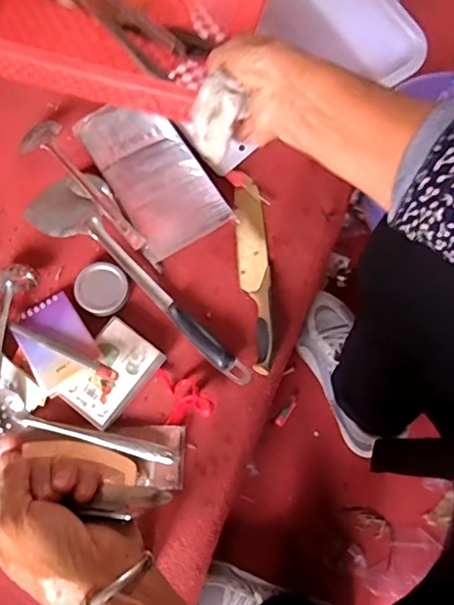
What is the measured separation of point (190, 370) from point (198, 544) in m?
0.192

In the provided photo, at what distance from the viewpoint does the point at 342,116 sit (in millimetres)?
385

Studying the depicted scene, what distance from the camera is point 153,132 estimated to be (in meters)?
0.667

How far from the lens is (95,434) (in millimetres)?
538

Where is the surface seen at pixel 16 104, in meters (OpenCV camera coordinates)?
(-0.277, -0.255, 0.693)

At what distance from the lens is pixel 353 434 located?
708 mm

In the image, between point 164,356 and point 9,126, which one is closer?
point 164,356

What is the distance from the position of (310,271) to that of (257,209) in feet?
0.335

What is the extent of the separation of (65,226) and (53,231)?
0.049 ft

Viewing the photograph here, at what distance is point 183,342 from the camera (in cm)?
60.3

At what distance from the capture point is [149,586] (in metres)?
0.255

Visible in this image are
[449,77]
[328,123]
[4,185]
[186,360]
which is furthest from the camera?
[449,77]

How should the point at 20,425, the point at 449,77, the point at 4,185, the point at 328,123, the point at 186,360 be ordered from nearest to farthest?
the point at 328,123
the point at 20,425
the point at 186,360
the point at 4,185
the point at 449,77

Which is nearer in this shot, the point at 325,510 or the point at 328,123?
the point at 328,123

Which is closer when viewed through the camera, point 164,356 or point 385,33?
point 164,356

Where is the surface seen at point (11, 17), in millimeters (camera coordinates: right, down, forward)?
(-228, -295, 569)

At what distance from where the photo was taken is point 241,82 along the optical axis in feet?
1.388

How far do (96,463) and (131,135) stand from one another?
0.399 m

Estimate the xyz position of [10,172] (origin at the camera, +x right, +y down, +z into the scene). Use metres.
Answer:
(-0.279, -0.164, 0.668)

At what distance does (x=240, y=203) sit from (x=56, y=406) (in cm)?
33.4

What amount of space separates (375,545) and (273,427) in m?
0.208

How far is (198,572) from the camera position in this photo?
1.744 feet

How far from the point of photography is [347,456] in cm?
74.7
